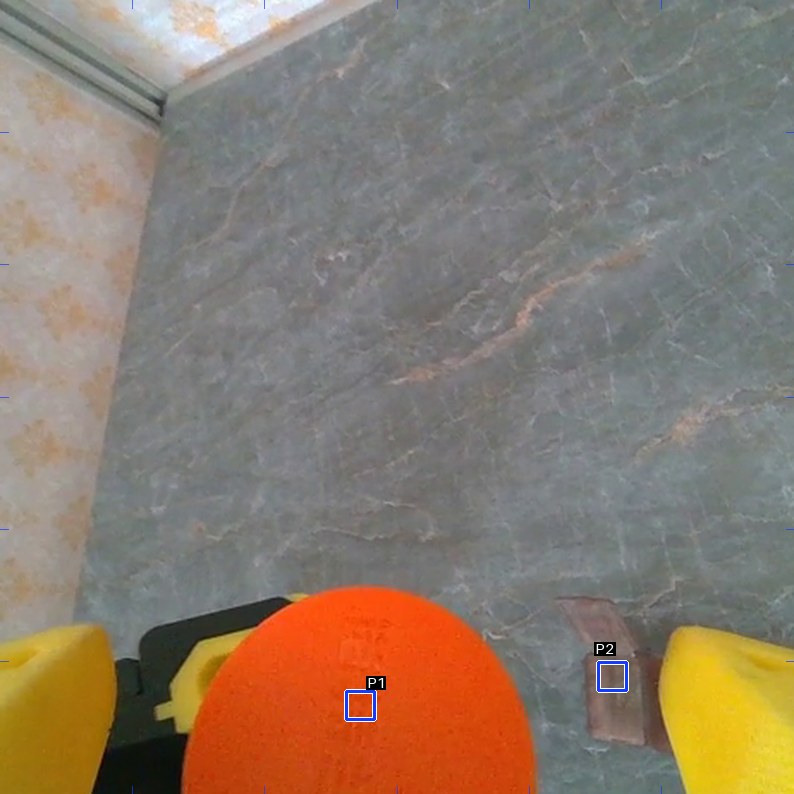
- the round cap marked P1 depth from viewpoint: 9.9 centimetres
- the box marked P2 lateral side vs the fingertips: Right
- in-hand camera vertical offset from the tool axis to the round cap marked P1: Down by 1.0 centimetres
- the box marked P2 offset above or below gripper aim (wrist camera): Down by 17.0 centimetres
